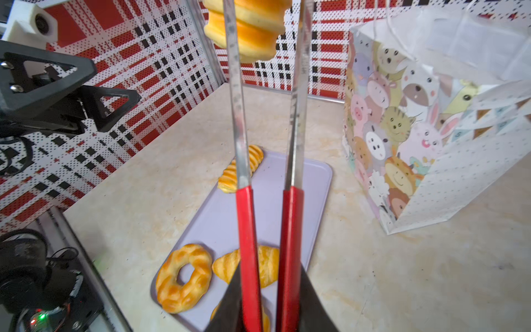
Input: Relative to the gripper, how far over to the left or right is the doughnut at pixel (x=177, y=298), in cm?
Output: From here, 15.4 cm to the left.
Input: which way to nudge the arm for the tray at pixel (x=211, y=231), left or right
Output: For the tray, it's left.
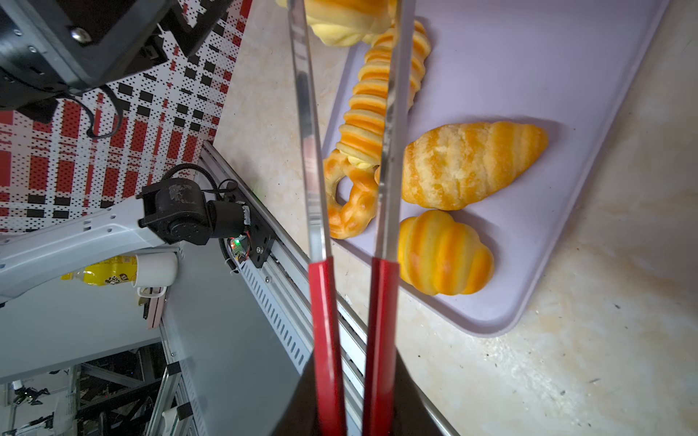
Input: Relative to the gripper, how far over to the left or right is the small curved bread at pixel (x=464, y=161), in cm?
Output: From here, 8.6 cm to the right.
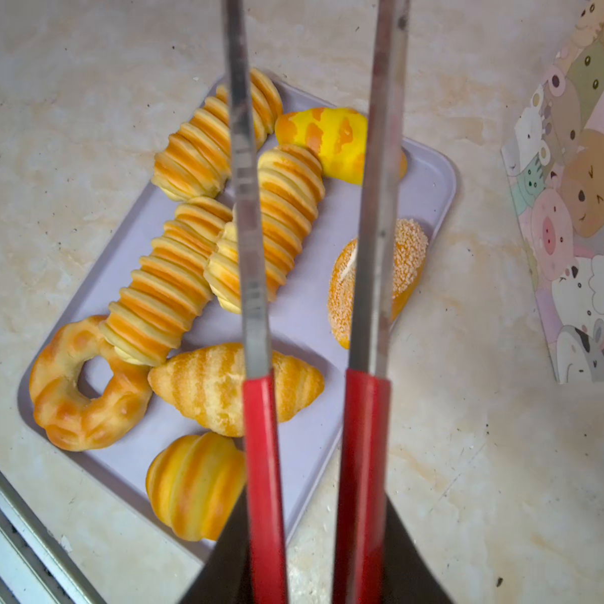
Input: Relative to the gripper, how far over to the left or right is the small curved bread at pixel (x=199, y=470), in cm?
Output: From here, 7.7 cm to the left.
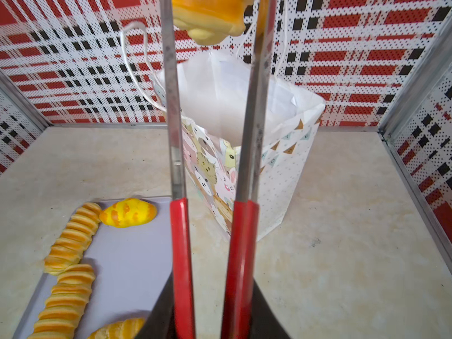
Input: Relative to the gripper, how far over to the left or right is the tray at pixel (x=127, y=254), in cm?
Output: From here, 16.8 cm to the left.
